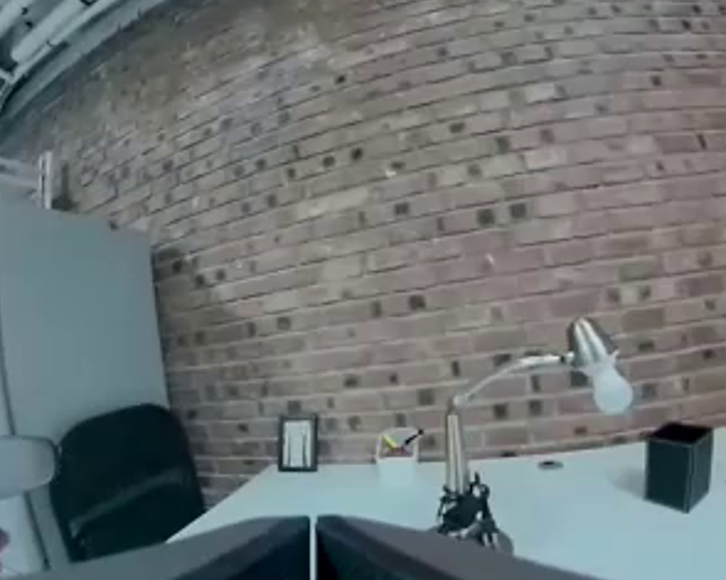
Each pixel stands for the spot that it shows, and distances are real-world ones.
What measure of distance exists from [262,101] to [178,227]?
472 mm

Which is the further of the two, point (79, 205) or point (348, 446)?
point (79, 205)

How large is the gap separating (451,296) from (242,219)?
0.62 metres

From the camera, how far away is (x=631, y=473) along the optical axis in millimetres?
627

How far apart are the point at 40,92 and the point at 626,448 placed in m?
2.71

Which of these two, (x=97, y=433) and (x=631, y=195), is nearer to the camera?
(x=97, y=433)

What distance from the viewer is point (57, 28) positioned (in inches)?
42.12

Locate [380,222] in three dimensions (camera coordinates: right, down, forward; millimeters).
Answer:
(45, -173, 955)

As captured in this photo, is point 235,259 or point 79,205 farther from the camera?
point 79,205

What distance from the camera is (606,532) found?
18.35 inches

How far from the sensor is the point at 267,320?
100.5 cm

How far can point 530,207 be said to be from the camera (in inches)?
34.56

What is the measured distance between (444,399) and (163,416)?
746mm

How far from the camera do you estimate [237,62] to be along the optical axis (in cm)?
109.5

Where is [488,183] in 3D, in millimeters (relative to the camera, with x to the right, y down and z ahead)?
(309, -263, 904)

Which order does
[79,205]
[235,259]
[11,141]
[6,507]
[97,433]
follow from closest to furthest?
[6,507], [97,433], [235,259], [79,205], [11,141]

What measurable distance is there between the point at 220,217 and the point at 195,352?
42.4 cm

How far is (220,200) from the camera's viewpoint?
1.07m

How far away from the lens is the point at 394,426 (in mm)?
908

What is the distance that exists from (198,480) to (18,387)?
1.966 feet

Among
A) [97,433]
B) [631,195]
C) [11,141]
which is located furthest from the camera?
[11,141]

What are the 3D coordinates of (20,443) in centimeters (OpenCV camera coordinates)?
(-16.0, 7.0, 12.1)

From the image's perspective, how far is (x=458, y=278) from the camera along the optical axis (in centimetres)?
90.2
